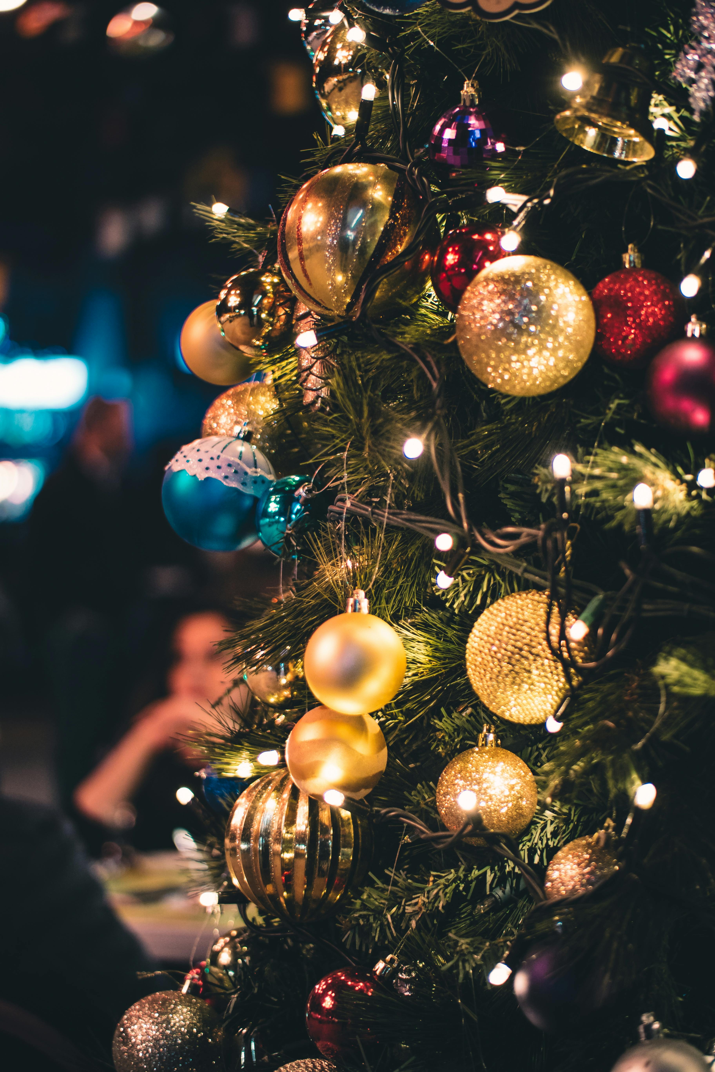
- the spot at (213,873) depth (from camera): 74.2 centimeters
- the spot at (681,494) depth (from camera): 49.9 centimeters
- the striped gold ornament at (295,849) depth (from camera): 62.9 centimeters
